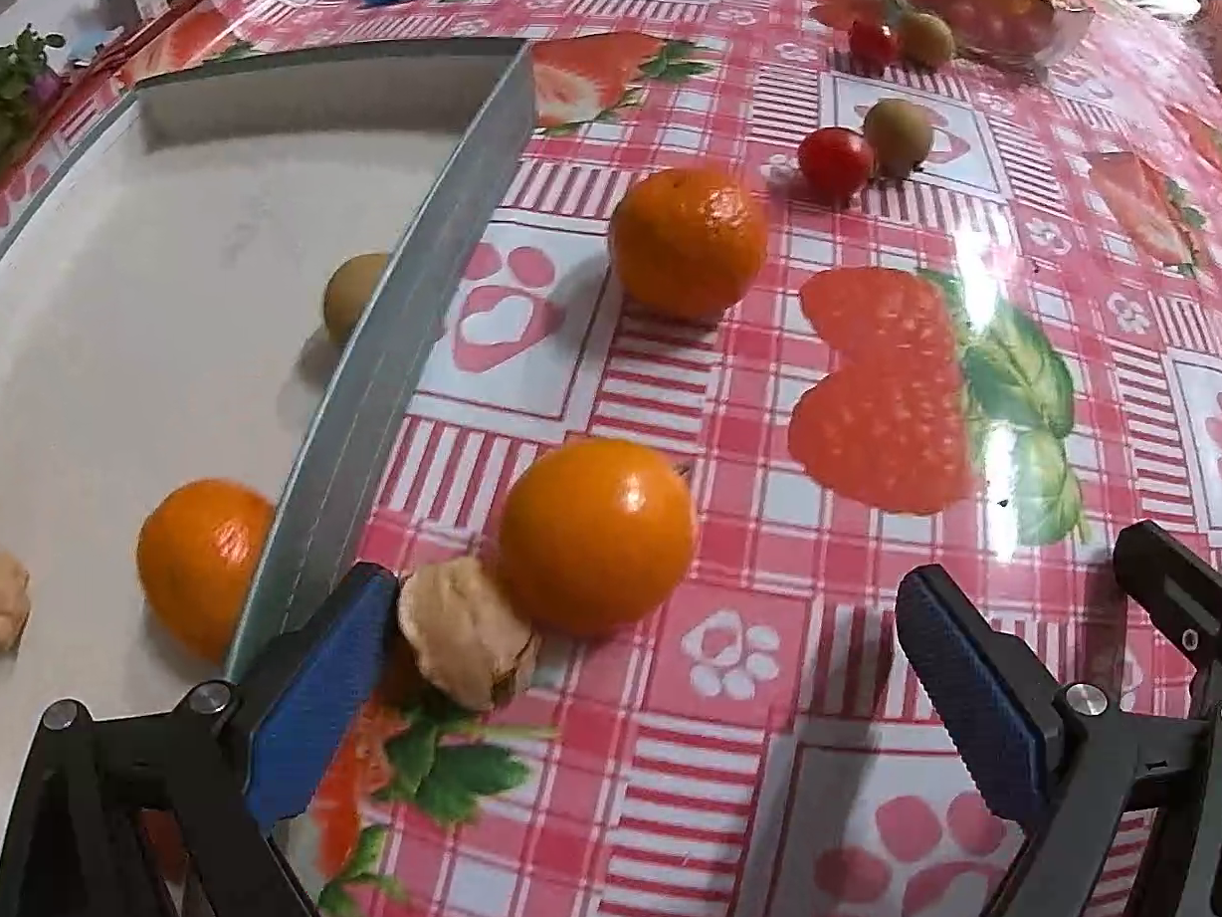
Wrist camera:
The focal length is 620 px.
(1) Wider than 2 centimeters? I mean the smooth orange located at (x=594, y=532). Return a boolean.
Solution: true
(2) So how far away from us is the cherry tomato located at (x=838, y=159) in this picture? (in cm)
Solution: around 16.9 centimeters
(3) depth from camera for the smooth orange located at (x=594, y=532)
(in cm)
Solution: around 9.7 centimeters
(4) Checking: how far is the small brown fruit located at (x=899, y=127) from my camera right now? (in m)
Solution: around 0.176 meters
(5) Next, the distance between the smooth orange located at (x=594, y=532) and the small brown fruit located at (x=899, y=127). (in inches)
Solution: around 6.4 inches
